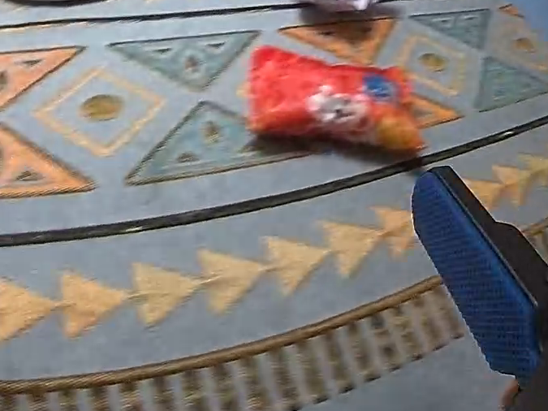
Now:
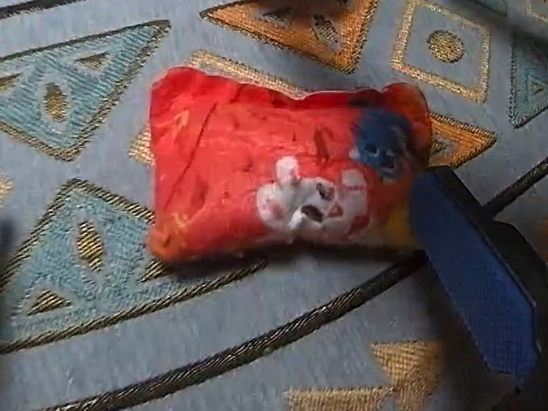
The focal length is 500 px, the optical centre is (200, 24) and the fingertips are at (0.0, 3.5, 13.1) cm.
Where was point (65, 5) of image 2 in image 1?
[197, 17]
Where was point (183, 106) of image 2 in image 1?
[268, 66]
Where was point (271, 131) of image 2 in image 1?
[317, 74]
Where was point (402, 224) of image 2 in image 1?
[390, 129]
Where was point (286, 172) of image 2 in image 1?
[324, 90]
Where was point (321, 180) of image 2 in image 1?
[342, 95]
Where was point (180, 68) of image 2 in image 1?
[268, 49]
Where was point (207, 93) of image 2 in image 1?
[283, 60]
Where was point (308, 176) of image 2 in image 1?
[336, 93]
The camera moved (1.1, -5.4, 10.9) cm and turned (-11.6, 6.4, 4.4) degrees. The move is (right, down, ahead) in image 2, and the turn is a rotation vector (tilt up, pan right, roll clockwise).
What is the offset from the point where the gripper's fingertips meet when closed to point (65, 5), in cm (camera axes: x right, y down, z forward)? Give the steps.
In image 1: (197, 17)
Lens distortion: small
Corrected for the turn = (197, 17) rotated by (11.6, -6.4, -4.4) degrees = (135, -84)
Shift in y = -84 - 5 = -89 px
Pixels from centre = -84 - 24 = -108 px
Depth = (focal length * move down - pixels from centre * move ahead) / shift = (500 * (-5.4) - (-108) * 10.9) / (-89) = (-2700 - (-1177.2)) / (-89) = -1522.8 / (-89) = 17.1 cm
Right of the camera = (x - centre x) * depth / focal length = (65 - 200) * 17.1 / 500 = -4.6 cm
Down from the camera = (y - centre y) * depth / focal length = (5 - 24) * 17.1 / 500 = -0.6 cm
Offset = (right, down, depth) - fingertips = (-4.6, -0.6, 17.1) - (0.0, 3.5, 13.1) = (-4.6, -4.1, 4.0) cm
Between the fingers? no
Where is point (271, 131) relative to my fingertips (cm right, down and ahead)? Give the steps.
In image 1: (317, 74)
Lens distortion: small
Corrected for the turn = (317, 74) rotated by (11.6, -6.4, -4.4) degrees = (259, -34)
Shift in y = -34 - 131 = -165 px
Pixels from centre = -34 - 24 = -58 px
Depth = (focal length * move down - pixels from centre * move ahead) / shift = (500 * (-5.4) - (-58) * 10.9) / (-165) = (-2700 - (-632.2)) / (-165) = -2067.8 / (-165) = 12.5 cm
Right of the camera = (x - centre x) * depth / focal length = (271 - 200) * 12.5 / 500 = 1.8 cm
Down from the camera = (y - centre y) * depth / focal length = (131 - 24) * 12.5 / 500 = 2.7 cm
Offset = (right, down, depth) - fingertips = (1.8, 2.7, 12.5) - (0.0, 3.5, 13.1) = (1.8, -0.8, -0.6) cm
Between the fingers? yes
